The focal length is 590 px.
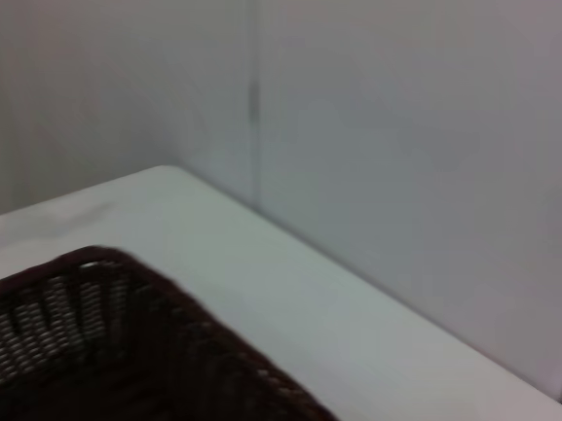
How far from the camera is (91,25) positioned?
83.2cm

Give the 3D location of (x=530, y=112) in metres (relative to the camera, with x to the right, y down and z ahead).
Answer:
(0.181, -0.071, 0.429)

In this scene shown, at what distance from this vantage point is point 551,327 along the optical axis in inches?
18.93

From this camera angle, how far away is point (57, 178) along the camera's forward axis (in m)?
1.141

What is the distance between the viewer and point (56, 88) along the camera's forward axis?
0.990m

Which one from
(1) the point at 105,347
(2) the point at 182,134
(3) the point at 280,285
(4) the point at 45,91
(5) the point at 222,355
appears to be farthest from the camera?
(4) the point at 45,91

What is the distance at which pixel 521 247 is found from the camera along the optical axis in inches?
18.69

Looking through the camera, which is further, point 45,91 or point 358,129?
point 45,91

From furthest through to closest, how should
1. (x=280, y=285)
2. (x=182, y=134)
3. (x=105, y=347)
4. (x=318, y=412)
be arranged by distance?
(x=182, y=134), (x=280, y=285), (x=105, y=347), (x=318, y=412)

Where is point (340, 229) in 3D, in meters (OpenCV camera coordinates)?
(0.063, 0.021, 0.626)

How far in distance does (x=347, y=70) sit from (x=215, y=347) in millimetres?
275

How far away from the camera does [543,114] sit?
0.423 meters

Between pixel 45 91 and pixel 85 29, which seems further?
pixel 45 91

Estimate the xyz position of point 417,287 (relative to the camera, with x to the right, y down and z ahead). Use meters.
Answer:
(0.134, 0.076, 0.576)

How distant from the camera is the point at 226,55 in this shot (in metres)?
0.655

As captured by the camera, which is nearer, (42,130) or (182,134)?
(182,134)

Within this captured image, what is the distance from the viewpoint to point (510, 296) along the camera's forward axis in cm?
50.0

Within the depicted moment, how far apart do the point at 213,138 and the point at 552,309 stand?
0.431m

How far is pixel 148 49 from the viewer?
2.481ft

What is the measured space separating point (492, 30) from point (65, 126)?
0.789m

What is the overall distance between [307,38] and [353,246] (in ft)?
0.709

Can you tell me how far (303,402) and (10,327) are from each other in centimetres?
23.4

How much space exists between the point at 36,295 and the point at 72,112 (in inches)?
23.16
